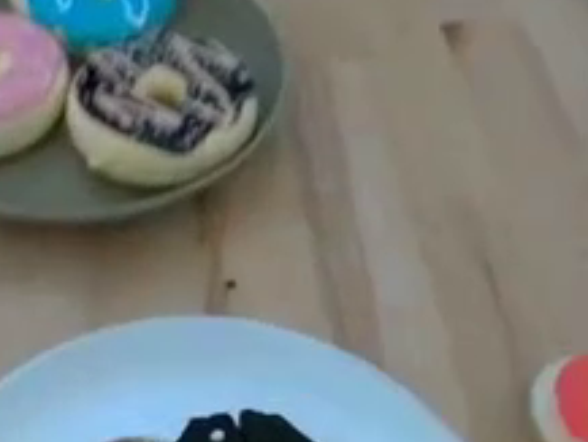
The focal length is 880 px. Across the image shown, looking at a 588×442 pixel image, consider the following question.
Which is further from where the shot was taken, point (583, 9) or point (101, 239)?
point (583, 9)

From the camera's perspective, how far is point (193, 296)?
358 mm

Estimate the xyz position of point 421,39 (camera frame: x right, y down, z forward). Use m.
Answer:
(0.066, -0.097, 0.499)

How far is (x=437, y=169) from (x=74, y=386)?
0.207m

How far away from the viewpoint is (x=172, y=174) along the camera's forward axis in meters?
0.364

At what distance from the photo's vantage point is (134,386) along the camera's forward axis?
313mm

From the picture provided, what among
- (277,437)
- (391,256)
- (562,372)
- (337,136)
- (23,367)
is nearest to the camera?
(277,437)

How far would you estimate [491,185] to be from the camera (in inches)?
16.86

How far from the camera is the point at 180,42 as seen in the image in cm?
41.2

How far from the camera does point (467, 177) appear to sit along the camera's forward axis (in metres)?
0.430

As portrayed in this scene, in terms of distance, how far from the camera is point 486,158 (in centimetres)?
44.1

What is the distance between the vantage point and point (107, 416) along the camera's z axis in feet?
1.002

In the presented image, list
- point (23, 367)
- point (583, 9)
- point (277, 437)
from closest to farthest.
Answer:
1. point (277, 437)
2. point (23, 367)
3. point (583, 9)

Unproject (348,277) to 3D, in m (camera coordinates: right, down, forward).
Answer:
(0.021, 0.024, 0.378)

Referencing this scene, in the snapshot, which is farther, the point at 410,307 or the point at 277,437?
the point at 410,307

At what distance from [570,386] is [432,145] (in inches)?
5.80

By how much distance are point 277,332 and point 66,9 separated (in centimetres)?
19.6

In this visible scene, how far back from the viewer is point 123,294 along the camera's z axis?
353 mm

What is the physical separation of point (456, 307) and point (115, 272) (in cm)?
14.2

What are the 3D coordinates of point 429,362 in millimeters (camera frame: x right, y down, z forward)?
(52, 56, 356)

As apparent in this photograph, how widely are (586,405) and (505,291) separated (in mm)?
68

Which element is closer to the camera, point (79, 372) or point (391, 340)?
point (79, 372)

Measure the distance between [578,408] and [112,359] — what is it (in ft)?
0.551
